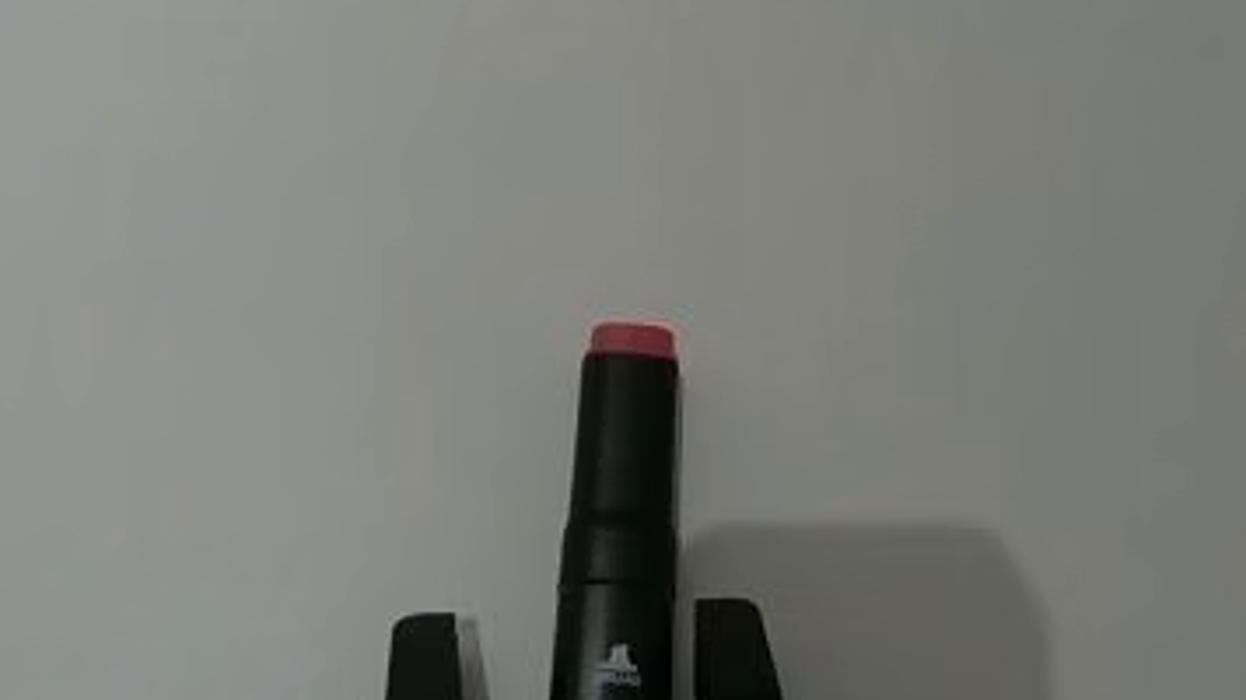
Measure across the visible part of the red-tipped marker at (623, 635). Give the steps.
True span ≈ 1.4 cm
Edge pixels: (557, 630), (672, 640)
Apparent span = √((672 − 557)² + (640 − 630)²) = 115 px
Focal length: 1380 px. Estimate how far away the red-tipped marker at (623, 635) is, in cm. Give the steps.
Depth = focal length × true span / apparent span = 1380 × 1.4 / 115 = 16.8 cm
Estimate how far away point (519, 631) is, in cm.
18.9
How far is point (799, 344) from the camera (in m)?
0.205
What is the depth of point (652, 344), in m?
0.189
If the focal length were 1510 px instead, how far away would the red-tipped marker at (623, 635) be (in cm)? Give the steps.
Depth = focal length × true span / apparent span = 1510 × 1.4 / 115 = 18.4 cm
